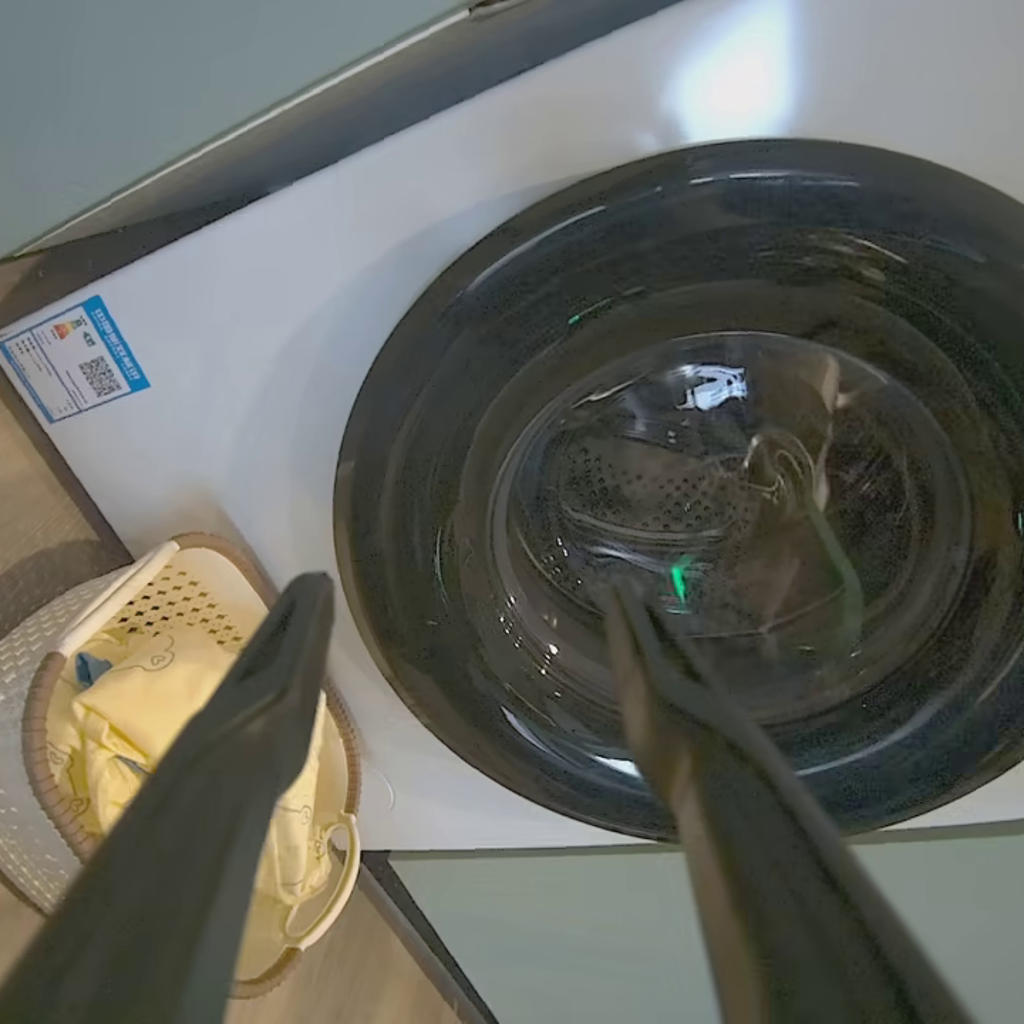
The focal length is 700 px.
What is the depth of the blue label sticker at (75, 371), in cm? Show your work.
Physical size ≈ 7.0 cm
Edge pixels: (49, 316), (93, 407)
Apparent size = √((93 − 49)² + (407 − 316)²) = 101 px
Distance = focal length × physical size / apparent size = 700 × 7.0 / 101 = 48.5 cm
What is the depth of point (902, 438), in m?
0.403
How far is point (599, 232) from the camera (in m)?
0.350
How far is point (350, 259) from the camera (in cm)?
41.7
